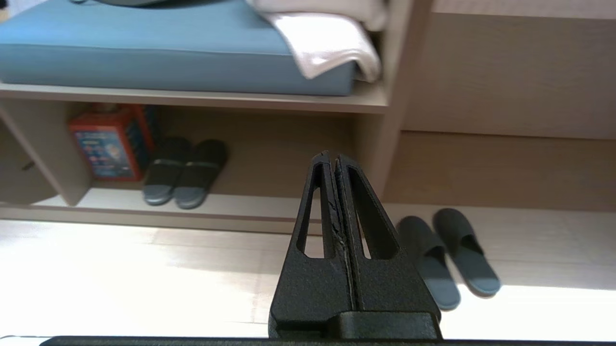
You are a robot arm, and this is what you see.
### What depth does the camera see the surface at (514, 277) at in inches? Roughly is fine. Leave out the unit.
32

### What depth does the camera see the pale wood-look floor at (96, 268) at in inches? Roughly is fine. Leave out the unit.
31

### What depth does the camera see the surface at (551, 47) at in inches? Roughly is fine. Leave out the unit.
39

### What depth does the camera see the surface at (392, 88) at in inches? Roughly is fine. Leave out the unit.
23

